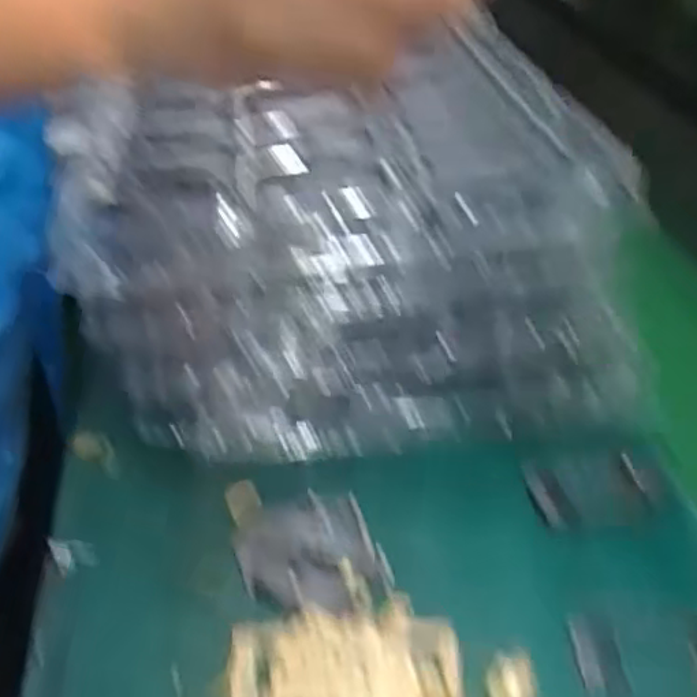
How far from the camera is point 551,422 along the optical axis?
1.594 feet

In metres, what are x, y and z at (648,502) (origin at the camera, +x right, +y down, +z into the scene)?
(0.160, 0.083, 0.464)

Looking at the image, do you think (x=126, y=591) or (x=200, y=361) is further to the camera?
(x=200, y=361)

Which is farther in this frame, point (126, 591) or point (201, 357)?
point (201, 357)

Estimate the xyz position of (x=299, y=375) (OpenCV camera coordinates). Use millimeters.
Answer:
(-29, 15, 470)

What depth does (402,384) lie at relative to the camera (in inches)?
18.82

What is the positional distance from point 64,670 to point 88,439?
0.154 meters

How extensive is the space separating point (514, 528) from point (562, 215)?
0.175 m

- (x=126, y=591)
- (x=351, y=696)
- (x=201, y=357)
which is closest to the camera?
(x=351, y=696)

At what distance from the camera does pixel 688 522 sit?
1.487 feet

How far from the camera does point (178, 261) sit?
41.9 cm

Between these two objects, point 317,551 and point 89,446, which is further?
point 89,446

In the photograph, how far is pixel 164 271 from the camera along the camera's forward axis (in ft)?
1.372

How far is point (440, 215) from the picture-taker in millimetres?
422

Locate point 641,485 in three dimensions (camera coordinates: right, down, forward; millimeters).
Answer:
(157, 75, 467)

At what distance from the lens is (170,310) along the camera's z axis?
1.430 feet

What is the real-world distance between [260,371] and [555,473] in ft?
0.577

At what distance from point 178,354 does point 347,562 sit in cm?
14.6

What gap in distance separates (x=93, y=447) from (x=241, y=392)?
107mm

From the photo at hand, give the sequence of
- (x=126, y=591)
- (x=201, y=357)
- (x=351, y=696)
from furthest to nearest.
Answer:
(x=201, y=357), (x=126, y=591), (x=351, y=696)

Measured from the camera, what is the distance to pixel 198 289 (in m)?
0.430

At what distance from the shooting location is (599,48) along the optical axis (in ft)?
4.269

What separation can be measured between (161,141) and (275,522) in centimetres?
25.5
